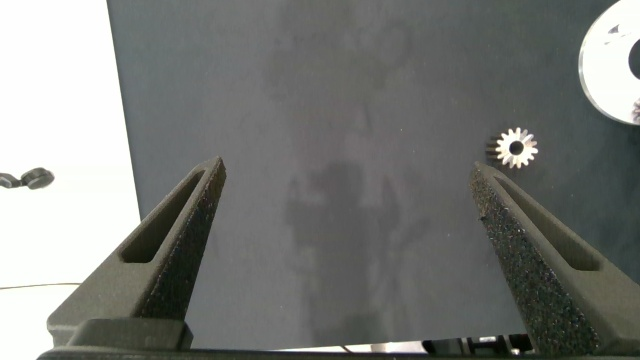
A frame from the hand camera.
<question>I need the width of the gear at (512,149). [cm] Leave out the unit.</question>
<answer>4.2</answer>
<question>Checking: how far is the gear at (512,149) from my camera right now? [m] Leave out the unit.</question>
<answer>0.348</answer>
